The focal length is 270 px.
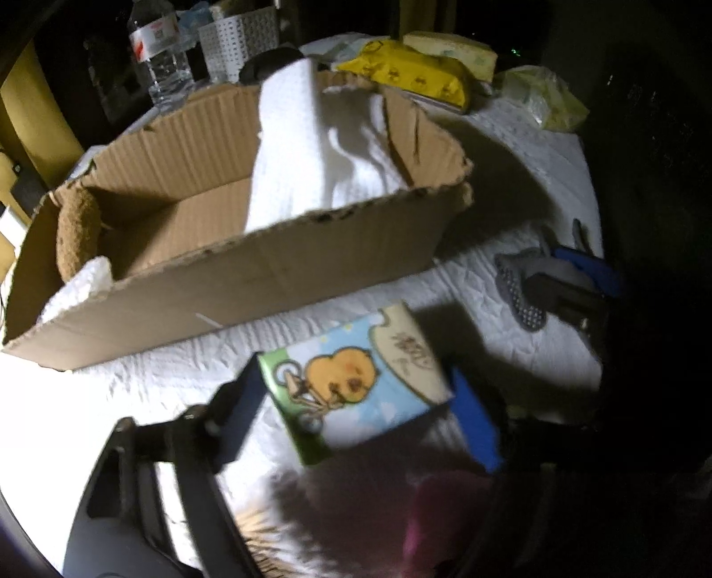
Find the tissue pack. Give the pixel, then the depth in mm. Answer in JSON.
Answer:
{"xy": [356, 383], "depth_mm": 93}

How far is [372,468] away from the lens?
9.9 cm

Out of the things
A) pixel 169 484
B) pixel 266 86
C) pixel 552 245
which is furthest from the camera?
pixel 552 245

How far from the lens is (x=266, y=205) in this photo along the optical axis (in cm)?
13.9

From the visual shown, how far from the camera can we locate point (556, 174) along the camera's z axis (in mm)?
201

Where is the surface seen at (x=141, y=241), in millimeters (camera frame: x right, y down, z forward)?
(-153, -33, 151)

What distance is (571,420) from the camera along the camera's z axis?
0.340 feet

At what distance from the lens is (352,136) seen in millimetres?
121

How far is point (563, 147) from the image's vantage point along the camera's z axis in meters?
0.232

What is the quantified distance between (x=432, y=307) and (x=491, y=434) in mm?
78

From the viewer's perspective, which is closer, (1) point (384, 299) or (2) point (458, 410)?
(2) point (458, 410)

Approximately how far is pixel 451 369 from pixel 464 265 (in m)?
0.069

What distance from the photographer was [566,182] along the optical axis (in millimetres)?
197

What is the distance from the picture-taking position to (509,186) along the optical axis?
185mm

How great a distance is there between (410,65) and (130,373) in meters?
0.351

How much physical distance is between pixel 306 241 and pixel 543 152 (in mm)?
294

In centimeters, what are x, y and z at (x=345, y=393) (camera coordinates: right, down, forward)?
(-0.3, 3.7, 9.1)

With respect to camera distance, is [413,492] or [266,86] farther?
[266,86]
